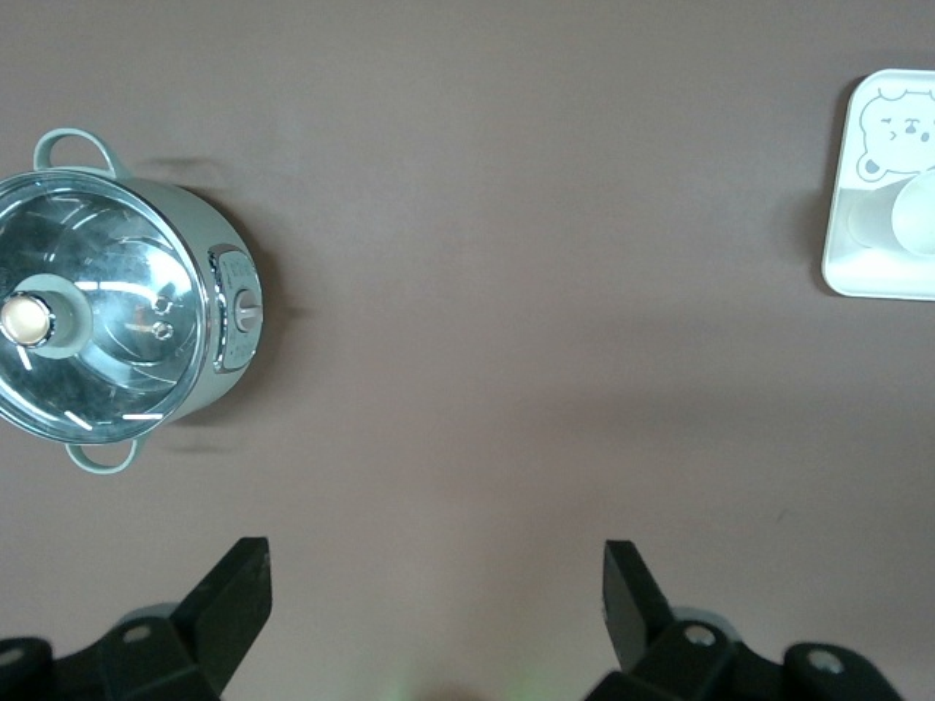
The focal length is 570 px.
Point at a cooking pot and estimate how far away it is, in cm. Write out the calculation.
Location: (132, 298)
Opposite edges: (22, 429), (179, 189)
Span in pixels = sqrt((179 - 22)^2 + (429 - 189)^2) = 287 px
Real span ≈ 26.1 cm
Depth = focal length * real span / span in pixels = 570 * 26.1 / 287 = 51.8 cm
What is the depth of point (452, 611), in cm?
68.0
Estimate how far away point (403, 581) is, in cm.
67.6
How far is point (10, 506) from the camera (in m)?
0.68
